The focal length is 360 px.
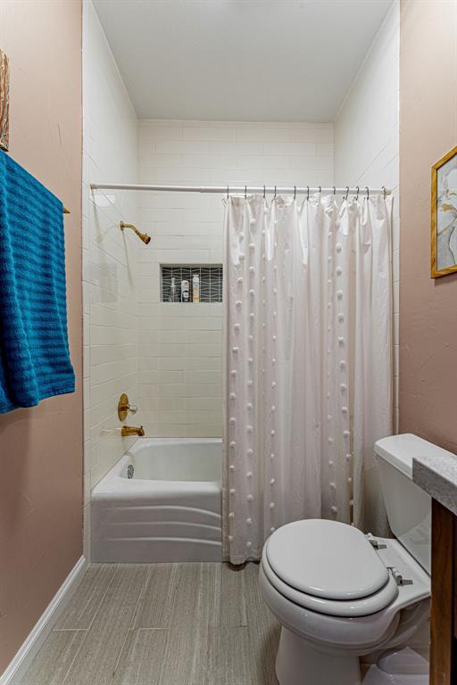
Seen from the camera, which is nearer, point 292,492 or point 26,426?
point 26,426

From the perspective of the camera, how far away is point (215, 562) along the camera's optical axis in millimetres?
1818

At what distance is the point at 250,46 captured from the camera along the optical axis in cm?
196

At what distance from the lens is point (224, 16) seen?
1776 millimetres

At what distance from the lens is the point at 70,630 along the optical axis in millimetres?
1396

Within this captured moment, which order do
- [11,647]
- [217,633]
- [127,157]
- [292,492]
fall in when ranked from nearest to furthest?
[11,647], [217,633], [292,492], [127,157]

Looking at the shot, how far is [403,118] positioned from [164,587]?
2.38 meters

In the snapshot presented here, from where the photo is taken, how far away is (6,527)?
1124 mm

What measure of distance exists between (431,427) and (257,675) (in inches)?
42.3

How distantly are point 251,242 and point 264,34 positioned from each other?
3.73ft

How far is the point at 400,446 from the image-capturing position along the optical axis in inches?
53.6

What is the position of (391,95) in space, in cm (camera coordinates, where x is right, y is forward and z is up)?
(78, 174, 119)

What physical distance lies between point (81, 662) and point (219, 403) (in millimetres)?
1628

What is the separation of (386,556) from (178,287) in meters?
2.08

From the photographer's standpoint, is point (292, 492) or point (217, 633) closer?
point (217, 633)

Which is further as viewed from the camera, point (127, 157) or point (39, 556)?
point (127, 157)

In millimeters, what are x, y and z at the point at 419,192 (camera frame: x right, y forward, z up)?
(791, 1498, 625)

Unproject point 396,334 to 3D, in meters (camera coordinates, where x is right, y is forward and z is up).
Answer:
(0.79, 1.69, 0.04)

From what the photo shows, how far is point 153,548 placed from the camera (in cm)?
181

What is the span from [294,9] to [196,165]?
1.11 meters

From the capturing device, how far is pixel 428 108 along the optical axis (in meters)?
1.41

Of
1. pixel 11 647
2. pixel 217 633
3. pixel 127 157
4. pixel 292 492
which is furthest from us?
pixel 127 157

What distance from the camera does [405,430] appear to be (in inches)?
64.1
